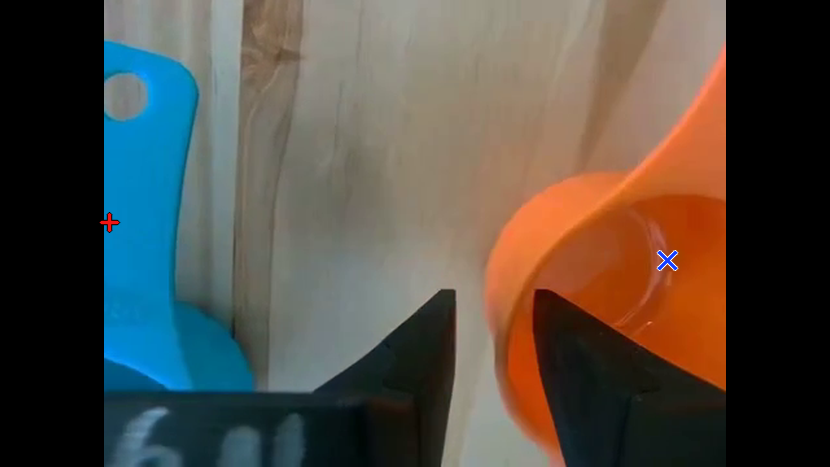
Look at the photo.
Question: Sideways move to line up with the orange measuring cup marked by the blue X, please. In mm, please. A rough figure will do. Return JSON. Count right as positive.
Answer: {"right_mm": 56}

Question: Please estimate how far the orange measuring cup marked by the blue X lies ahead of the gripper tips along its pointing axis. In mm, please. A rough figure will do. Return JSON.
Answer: {"value_mm": 29}

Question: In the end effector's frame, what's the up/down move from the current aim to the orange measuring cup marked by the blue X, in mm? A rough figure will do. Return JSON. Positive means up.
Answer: {"up_mm": 2}

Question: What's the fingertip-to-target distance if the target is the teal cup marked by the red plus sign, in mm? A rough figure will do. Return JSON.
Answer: {"value_mm": 95}

